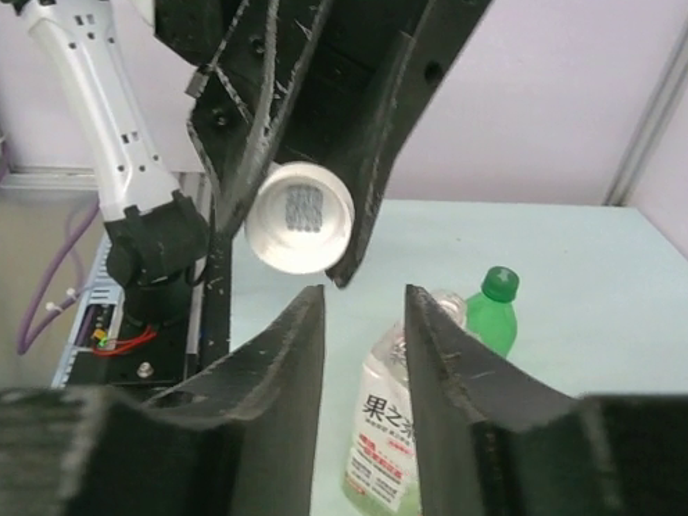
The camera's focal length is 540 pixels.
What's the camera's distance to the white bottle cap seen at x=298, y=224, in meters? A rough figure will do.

Approximately 0.15 m

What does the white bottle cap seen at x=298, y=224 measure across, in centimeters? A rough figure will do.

Approximately 3 cm

